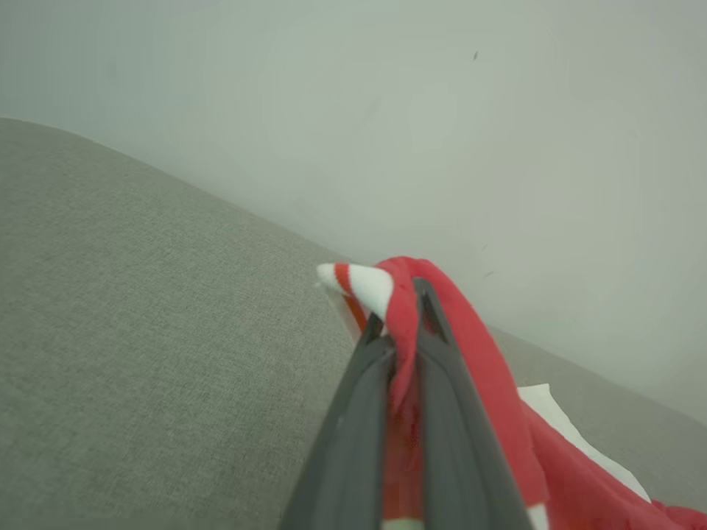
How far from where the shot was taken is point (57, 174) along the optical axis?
1.093 ft

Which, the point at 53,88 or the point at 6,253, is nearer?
the point at 6,253

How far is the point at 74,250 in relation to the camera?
10.44 inches

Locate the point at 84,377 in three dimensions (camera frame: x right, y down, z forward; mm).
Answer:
(-139, 58, 194)

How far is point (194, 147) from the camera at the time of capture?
53.1 centimetres

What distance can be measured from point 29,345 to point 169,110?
1.350 feet

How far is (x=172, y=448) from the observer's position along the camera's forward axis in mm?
182

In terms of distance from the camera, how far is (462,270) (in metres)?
0.55

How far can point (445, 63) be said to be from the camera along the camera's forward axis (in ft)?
1.42

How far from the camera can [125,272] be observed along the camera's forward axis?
26.4 centimetres

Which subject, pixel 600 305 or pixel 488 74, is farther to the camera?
pixel 600 305

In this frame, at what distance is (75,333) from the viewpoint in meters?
0.21

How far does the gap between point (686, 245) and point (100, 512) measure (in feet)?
2.30

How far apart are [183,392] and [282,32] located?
0.43 meters

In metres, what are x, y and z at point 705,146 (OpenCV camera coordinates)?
(0.471, -0.162, 0.411)

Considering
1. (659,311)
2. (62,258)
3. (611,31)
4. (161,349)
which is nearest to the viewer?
(161,349)

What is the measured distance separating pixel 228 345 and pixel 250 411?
0.167 ft

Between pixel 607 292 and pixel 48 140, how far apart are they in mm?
743

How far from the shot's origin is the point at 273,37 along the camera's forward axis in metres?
0.46

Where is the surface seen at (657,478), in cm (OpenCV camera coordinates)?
(33.9, 24.0, 33.5)

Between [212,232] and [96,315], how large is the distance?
0.14 metres

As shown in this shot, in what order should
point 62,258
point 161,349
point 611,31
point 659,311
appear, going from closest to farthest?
point 161,349 → point 62,258 → point 611,31 → point 659,311

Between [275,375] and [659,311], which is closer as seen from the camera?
[275,375]
